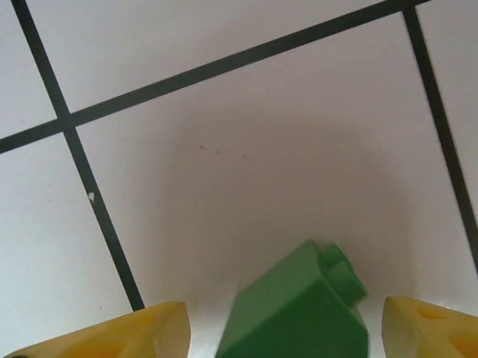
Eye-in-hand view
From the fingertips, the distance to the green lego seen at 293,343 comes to 2.0 centimetres.
